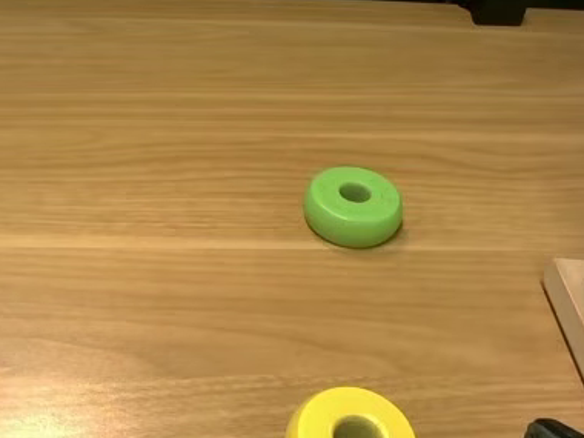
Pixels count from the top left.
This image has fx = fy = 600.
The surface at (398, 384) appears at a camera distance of 26 centimetres.
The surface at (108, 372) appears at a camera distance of 24 centimetres.
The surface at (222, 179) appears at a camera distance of 35 centimetres.
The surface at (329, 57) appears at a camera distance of 49 centimetres.
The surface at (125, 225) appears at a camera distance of 31 centimetres.
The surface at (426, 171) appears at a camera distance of 38 centimetres.
